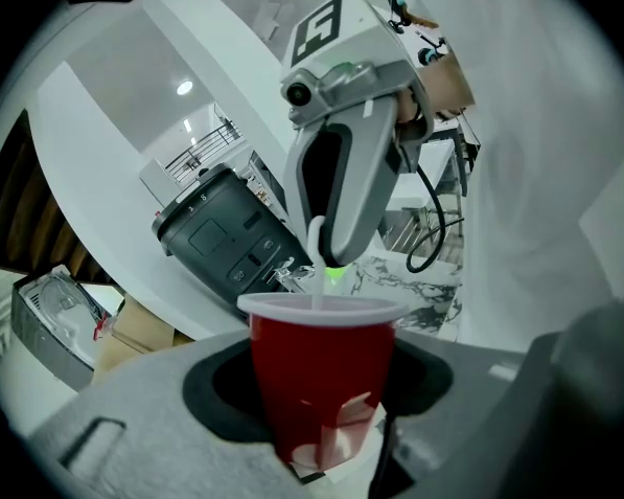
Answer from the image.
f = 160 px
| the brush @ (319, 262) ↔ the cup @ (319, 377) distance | 0.056 m. |
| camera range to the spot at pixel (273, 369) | 0.057 m. |
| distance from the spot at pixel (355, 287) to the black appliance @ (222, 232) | 0.664 m. |
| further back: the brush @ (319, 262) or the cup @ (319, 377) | The brush. |
